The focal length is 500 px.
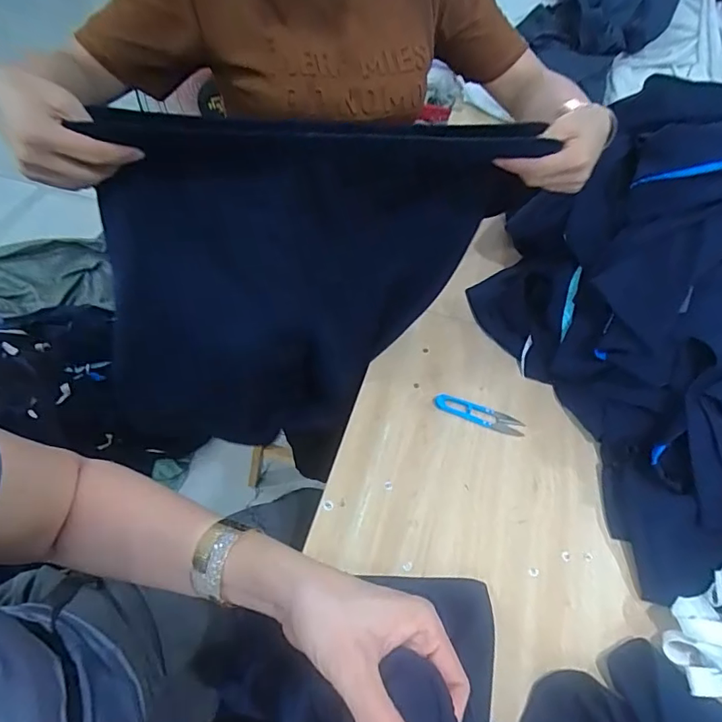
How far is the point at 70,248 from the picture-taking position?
1706 millimetres

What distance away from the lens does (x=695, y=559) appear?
0.537 m

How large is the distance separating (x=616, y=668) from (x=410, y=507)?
253 millimetres

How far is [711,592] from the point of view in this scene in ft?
1.699

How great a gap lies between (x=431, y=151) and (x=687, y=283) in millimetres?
340

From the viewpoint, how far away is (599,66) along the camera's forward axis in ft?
3.698

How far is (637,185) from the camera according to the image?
65.8cm

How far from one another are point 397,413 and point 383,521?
0.143 meters

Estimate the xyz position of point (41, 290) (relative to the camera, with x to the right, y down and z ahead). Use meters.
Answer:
(-1.069, -0.237, 1.686)

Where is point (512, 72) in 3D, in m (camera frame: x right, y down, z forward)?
(0.204, -0.389, 0.681)

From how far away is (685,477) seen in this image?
0.577 m

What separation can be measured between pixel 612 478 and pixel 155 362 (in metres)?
0.599

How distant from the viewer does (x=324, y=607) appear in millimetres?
277

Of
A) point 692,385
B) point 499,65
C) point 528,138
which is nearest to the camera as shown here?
point 528,138

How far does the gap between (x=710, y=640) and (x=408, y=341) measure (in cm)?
46.7

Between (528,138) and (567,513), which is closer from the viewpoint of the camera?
(528,138)

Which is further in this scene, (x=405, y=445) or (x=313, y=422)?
(x=313, y=422)

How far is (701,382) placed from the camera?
0.579 m

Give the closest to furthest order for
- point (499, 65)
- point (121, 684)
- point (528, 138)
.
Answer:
point (121, 684), point (528, 138), point (499, 65)

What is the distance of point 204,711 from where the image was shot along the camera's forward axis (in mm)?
473

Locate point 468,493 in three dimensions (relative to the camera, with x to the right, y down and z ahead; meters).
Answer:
(0.127, 0.157, 0.599)

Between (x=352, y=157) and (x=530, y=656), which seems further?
(x=530, y=656)

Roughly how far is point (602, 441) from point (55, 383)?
1.282 meters
